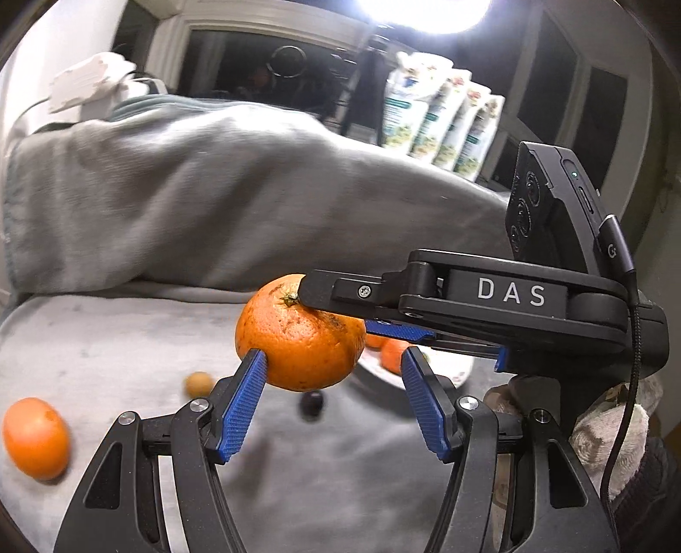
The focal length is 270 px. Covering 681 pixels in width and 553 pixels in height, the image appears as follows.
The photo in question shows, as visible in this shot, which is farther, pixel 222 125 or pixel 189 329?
pixel 189 329

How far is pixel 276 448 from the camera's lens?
175 millimetres

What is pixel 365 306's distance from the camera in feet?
0.33

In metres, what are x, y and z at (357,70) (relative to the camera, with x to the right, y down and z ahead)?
(0.026, -0.291, 0.291)

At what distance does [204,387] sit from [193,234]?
5.84 inches

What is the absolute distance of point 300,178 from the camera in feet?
0.81

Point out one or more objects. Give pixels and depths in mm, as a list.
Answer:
- small tan fruit [198,383]: 181 mm
- dark round fruit [311,404]: 204 mm

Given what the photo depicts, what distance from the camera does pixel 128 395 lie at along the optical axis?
157 millimetres

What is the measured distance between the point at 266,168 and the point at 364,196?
108 millimetres

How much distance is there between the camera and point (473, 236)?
1.251 ft

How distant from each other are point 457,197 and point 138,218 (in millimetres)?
380

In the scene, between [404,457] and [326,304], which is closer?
[326,304]

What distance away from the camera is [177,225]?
0.21m

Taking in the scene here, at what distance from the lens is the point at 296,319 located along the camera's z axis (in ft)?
0.40

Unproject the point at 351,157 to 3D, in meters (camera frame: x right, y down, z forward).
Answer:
(0.011, -0.120, 0.249)

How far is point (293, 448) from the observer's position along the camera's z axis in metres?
0.18

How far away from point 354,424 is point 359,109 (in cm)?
38.5

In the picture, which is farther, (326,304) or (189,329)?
(189,329)
